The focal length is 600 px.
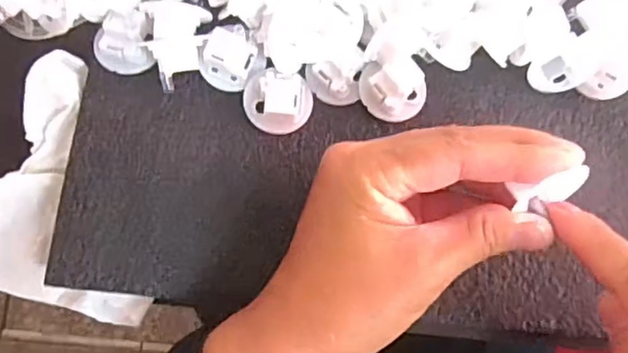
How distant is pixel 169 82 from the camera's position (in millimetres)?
283

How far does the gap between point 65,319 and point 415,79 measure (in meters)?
0.91

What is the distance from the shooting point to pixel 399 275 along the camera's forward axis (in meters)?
0.22

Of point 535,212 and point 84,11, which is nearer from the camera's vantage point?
point 535,212

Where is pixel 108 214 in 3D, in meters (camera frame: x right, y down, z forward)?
(-0.092, 0.017, 0.271)

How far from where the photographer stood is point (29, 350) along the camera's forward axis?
1.00 metres

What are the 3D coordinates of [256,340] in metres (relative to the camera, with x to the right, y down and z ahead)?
(-0.022, 0.063, 0.232)

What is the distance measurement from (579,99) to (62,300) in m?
0.27

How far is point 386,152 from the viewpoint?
0.733 ft

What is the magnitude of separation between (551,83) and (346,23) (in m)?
0.11

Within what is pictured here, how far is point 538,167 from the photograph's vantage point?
0.22 metres

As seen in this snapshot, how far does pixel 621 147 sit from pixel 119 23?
0.25 metres

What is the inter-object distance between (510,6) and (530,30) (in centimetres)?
1.5

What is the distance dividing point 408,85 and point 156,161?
0.12 m

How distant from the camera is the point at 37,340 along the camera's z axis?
100.6 centimetres

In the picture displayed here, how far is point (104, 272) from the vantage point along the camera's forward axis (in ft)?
0.87

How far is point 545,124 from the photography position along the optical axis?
29.8cm

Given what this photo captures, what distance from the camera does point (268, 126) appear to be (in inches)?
11.38

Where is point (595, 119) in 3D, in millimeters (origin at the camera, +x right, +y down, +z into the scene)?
(139, -28, 297)
